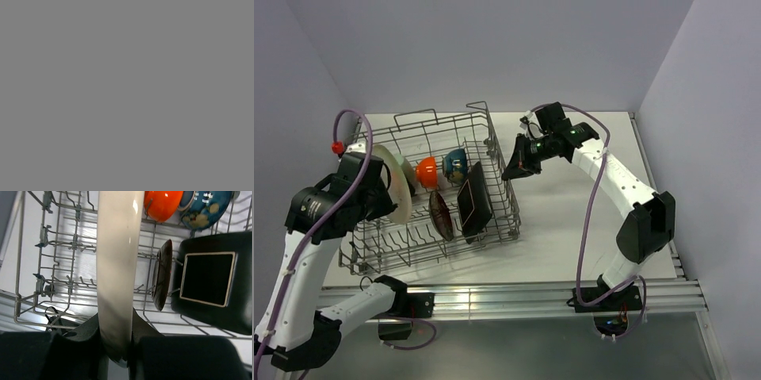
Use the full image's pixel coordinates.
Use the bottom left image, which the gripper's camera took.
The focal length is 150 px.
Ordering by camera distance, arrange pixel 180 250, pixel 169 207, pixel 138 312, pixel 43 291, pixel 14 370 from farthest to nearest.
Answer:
pixel 138 312 → pixel 180 250 → pixel 43 291 → pixel 169 207 → pixel 14 370

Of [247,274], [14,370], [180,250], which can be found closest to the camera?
[14,370]

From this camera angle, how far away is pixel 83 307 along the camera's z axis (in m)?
0.44

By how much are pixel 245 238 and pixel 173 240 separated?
7.40 inches

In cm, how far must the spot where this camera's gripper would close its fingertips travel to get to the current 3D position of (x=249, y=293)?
24.8

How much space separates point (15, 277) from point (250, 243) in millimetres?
534

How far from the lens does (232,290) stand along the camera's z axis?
27.8 cm

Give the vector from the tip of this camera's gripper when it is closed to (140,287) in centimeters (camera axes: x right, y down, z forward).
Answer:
(4.9, -1.4, 29.7)

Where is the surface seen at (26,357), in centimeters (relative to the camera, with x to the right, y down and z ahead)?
(-2.0, 1.4, 3.1)

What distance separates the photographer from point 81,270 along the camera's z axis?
0.42 m

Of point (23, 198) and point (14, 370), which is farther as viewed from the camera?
point (23, 198)

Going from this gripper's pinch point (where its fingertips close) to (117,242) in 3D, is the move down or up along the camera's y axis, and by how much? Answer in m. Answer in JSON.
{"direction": "up", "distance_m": 0.035}

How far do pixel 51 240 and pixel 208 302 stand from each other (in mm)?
404

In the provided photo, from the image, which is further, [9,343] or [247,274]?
[247,274]

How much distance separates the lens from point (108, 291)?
0.223 feet

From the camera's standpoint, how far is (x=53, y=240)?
1.257 ft

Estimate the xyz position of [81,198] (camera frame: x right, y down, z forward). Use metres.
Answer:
(-0.116, -0.232, 0.404)

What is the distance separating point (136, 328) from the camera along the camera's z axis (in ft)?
0.27

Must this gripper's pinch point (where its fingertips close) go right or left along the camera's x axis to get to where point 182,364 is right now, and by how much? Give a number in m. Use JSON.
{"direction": "right", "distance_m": 0.017}

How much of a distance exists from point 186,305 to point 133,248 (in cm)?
33.2

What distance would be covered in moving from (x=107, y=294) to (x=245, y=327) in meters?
0.31

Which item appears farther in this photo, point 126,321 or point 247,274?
point 247,274

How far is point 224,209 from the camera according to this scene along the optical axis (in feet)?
1.06

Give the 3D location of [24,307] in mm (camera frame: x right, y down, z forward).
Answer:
(-271, 56, 412)

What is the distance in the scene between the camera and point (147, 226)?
42.5 centimetres

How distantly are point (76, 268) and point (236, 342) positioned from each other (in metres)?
0.57

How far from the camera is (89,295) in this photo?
1.418ft
